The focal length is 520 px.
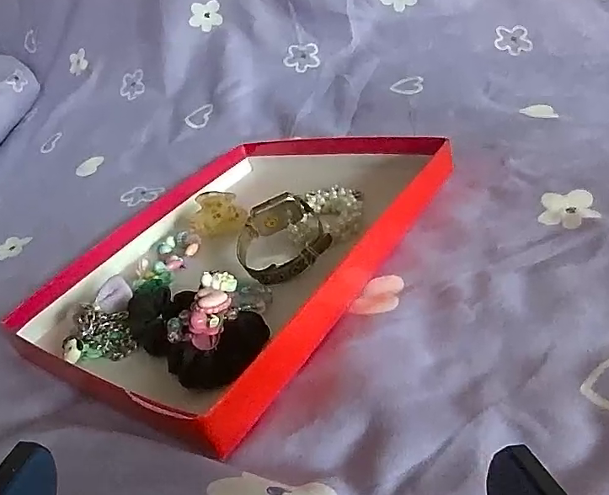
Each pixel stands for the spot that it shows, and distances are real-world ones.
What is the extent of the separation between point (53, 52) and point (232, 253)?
59.0cm

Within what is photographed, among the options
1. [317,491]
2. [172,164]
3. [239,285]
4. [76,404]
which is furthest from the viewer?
[172,164]

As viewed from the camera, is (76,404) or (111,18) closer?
(76,404)

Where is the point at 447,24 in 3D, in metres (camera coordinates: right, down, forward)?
(0.165, -0.256, 0.541)

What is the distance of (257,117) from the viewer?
55.6 centimetres

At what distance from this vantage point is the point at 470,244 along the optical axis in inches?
11.86

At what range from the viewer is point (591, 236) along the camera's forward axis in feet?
0.89

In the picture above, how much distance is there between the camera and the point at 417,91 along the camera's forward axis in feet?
1.62

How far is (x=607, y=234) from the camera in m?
0.27

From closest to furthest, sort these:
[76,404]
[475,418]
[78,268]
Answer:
[475,418], [76,404], [78,268]

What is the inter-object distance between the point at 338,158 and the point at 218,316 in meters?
0.23

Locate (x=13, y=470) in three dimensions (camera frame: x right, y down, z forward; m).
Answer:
(-0.056, 0.042, 0.082)

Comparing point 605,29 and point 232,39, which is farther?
point 232,39

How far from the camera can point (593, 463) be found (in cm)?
15.1

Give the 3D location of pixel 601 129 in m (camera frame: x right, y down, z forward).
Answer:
(0.246, -0.102, 0.372)

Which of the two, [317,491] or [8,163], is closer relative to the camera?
[317,491]

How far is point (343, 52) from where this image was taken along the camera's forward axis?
577 mm

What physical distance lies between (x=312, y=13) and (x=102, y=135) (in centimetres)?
30.6

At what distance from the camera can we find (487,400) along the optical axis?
0.642 feet

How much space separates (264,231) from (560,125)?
26.0 centimetres

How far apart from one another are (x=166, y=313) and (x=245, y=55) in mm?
413

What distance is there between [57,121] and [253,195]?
43.0cm

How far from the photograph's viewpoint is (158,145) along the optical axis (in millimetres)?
577
